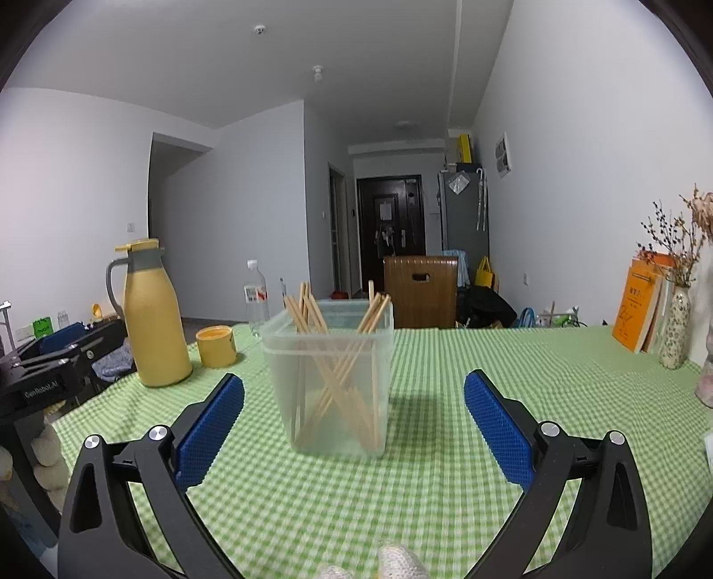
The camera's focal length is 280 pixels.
From where the camera sits, does the wooden chair located at 420,289 lie nearer than the spot at 520,435? (yes/no)
No.
Tell me the distance from the viewpoint to the yellow thermos jug located at 152,316.
Roughly 0.45 m from the viewpoint.
Any idea how far the wooden chair located at 420,289 is from the yellow thermos jug located at 152,316?
Roughly 1.21 m.
Next: the spot at 553,230 or the yellow cup located at 216,344, which is closer to the camera?
The yellow cup located at 216,344, I think.
What's the range from the camera to the spot at 427,210?
It's about 4.58 m away.
Give the 3D distance separating the spot at 175,138 and the spot at 413,347.
Around 3.44 m, point to point.
What's the camera's distance to the spot at 175,138?
Somewhere near 2.33 m.
